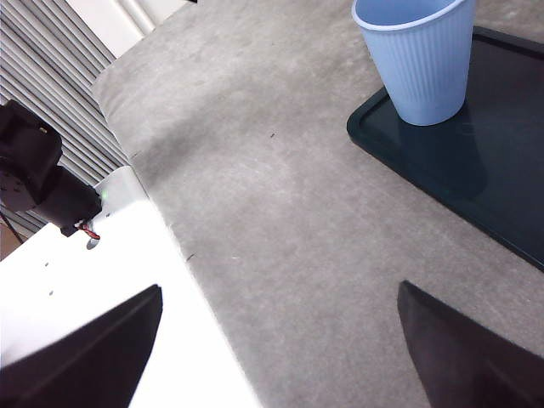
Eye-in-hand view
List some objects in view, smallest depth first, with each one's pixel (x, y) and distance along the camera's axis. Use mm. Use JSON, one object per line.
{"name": "blue plastic cup", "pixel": [420, 49], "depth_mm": 261}
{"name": "black tray", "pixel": [484, 163], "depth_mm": 287}
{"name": "gray cloth", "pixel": [231, 116], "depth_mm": 473}

